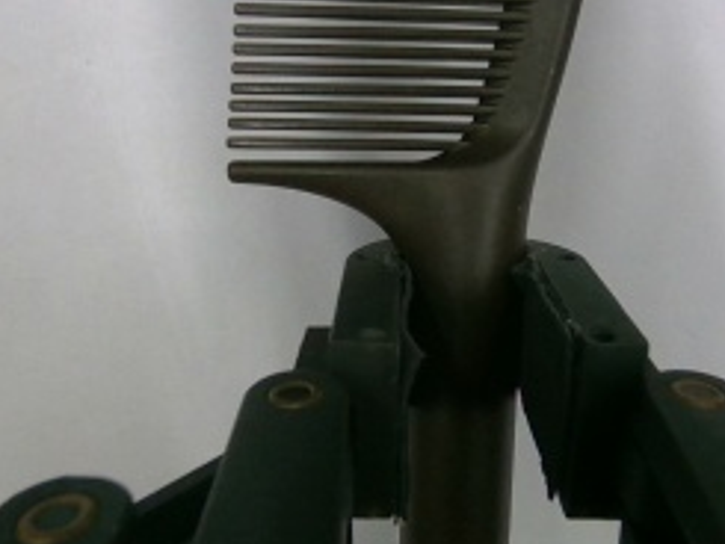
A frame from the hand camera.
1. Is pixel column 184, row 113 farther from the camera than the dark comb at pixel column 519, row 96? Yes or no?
Yes.
